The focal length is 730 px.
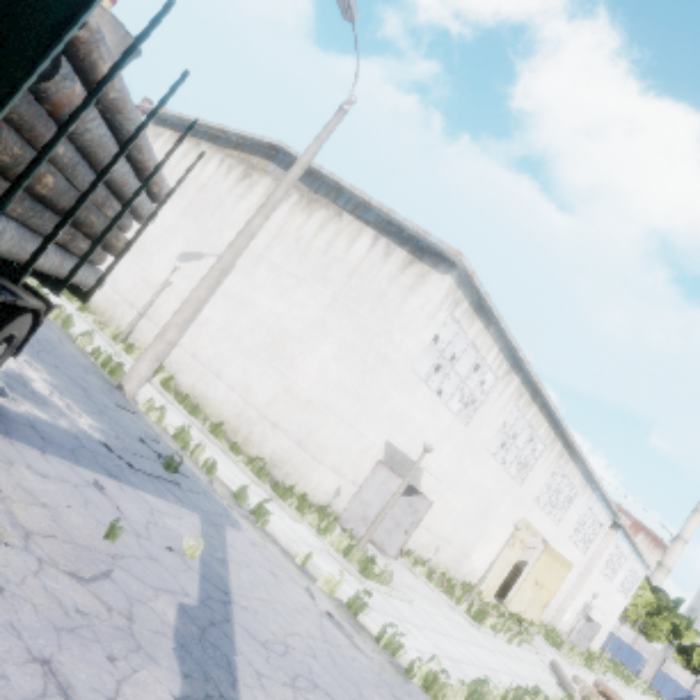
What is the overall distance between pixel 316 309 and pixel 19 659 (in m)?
17.6

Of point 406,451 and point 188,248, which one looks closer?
point 406,451

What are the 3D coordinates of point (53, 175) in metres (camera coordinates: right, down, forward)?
(-2.44, -1.44, 5.67)

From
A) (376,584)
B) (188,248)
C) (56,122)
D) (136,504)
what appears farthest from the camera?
(188,248)

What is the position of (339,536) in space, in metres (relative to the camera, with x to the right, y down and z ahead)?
(-0.35, 4.39, 18.61)

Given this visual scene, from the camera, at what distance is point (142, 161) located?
24.9ft

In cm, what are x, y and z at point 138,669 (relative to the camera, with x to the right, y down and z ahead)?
(-170, 247, 603)

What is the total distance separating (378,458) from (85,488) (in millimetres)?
14590

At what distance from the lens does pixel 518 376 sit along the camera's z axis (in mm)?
27595

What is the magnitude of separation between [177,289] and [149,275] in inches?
63.1

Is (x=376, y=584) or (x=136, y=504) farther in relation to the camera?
(x=376, y=584)

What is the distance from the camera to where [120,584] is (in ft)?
23.6

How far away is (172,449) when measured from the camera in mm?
14986

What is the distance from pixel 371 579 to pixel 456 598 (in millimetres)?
10332

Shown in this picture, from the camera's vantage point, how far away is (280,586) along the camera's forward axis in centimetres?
1151

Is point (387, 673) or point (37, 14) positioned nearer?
point (37, 14)

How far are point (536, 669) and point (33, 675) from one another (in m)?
24.0

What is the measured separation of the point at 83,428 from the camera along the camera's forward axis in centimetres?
1130

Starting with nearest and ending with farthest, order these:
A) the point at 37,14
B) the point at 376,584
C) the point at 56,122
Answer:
the point at 37,14 < the point at 56,122 < the point at 376,584

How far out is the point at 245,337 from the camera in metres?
22.9

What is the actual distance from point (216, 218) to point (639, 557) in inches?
1820

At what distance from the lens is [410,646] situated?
574 inches

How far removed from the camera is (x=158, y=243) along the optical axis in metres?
26.3
